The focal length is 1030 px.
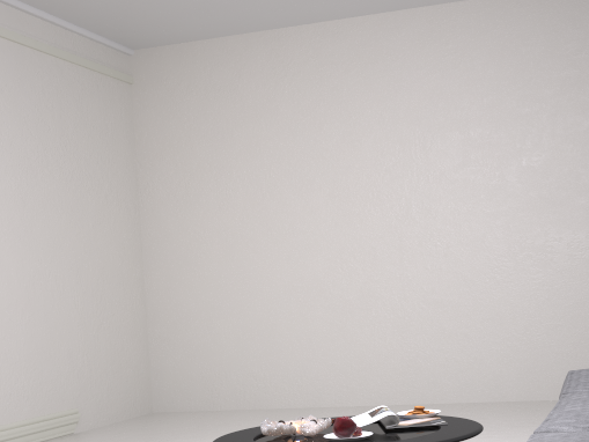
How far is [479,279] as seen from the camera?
8.14m

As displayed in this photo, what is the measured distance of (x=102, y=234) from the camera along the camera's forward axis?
8.55m

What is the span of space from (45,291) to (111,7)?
2.20 m

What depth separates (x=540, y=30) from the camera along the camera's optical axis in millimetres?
8088

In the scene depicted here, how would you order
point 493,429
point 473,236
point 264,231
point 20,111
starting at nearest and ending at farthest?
point 493,429 → point 20,111 → point 473,236 → point 264,231

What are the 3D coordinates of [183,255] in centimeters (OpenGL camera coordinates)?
(-97, -30, -904)

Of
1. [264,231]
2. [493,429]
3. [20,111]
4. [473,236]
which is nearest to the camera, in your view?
[493,429]

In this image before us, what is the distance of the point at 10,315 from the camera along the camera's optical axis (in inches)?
286

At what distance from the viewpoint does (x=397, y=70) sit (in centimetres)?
846

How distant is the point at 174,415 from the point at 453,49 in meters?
3.82

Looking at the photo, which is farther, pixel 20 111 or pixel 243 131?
pixel 243 131

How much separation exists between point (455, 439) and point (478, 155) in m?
5.24

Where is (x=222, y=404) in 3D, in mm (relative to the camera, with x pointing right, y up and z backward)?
(-624, -1594, -8844)

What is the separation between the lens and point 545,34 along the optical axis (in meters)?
8.07

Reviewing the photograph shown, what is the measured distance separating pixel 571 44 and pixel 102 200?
156 inches

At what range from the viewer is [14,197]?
7.45m

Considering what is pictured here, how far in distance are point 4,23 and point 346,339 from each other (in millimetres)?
3583

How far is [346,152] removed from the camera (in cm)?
857

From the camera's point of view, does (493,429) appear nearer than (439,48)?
Yes

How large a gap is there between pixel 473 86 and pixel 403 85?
578 mm

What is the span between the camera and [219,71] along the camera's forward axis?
9.00m

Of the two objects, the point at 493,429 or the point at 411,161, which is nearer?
the point at 493,429

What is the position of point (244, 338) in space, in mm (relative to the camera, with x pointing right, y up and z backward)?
(-428, -1012, -8799)
